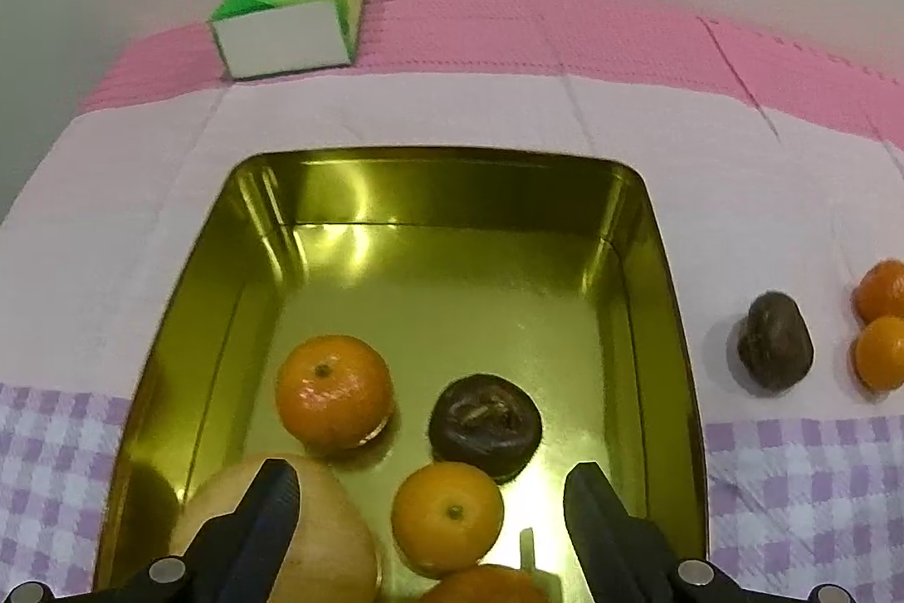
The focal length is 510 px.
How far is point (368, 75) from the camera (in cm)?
31.7
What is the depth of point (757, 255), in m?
0.224
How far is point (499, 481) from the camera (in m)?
0.176
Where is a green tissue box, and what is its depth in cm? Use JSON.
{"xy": [295, 15], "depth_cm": 28.7}
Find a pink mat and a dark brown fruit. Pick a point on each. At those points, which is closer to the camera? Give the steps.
Pink mat: at (676, 40), depth ≈ 33.9 cm
Dark brown fruit: at (486, 426), depth ≈ 16.5 cm
Comparison: 16.5 < 33.9
Closer to the camera: dark brown fruit
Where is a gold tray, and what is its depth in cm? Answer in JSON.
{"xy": [427, 160], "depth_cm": 20.1}
